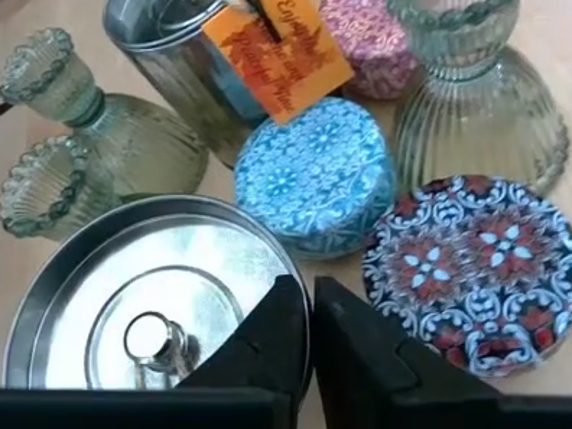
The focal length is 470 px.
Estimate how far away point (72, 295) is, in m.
0.125
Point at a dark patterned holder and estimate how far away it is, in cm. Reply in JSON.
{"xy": [475, 262], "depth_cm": 13.8}
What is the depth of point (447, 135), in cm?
16.5
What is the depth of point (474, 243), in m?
0.141
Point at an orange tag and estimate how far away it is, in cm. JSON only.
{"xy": [292, 71], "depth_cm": 17.4}
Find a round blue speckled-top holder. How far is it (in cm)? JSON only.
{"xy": [315, 169], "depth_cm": 17.9}
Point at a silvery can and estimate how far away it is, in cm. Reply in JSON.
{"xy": [158, 15], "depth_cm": 17.8}
